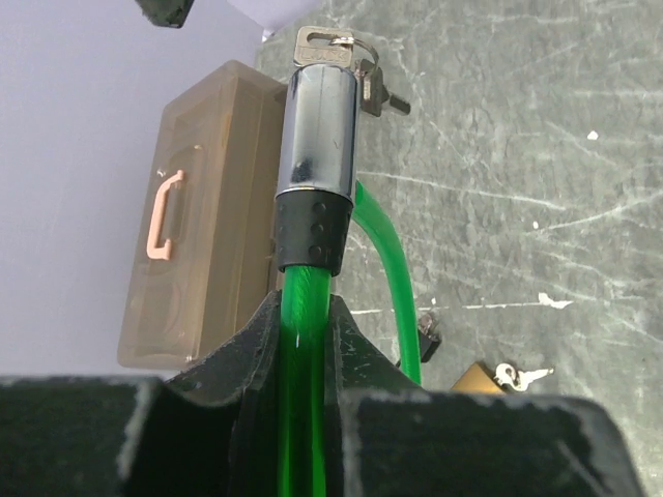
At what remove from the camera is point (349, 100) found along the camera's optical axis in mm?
125

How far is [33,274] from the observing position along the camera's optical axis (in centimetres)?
62.2

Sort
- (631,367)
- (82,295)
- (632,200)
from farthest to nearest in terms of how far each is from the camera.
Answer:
(82,295) > (632,200) > (631,367)

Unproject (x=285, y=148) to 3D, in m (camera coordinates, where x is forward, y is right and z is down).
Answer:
(0.120, -0.012, -0.027)

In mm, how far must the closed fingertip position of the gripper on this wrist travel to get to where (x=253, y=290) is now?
421

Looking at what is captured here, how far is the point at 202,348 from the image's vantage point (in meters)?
0.502

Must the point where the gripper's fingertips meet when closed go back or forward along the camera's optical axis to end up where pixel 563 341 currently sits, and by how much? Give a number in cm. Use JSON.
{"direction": "forward", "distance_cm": 28.2}

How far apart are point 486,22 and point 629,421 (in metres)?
0.496

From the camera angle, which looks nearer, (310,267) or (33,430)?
(33,430)

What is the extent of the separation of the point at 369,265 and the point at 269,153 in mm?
205

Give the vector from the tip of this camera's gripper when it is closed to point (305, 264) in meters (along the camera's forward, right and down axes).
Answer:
(-0.037, 0.000, -0.014)

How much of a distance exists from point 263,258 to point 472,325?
0.267 metres

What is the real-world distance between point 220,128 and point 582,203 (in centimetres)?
43.2

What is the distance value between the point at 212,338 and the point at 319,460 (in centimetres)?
43.7

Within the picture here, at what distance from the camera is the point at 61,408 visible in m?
0.033

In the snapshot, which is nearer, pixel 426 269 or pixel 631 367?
pixel 631 367

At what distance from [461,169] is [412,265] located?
5.28 inches

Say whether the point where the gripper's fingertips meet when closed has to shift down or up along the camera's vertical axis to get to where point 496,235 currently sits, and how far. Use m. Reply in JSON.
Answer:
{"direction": "up", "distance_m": 0.033}

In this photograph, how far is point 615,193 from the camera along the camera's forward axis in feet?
1.419

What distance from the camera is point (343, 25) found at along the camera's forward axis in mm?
797

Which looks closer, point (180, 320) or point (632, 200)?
point (632, 200)

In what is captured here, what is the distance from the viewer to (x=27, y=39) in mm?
648

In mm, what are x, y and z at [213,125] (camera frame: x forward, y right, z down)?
(588, -155, -161)

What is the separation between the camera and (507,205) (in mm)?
504

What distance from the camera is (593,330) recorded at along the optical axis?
41.6cm

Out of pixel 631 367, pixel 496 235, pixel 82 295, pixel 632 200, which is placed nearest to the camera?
pixel 631 367

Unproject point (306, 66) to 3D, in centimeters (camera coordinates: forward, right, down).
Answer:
(12.7, -0.7, -5.1)
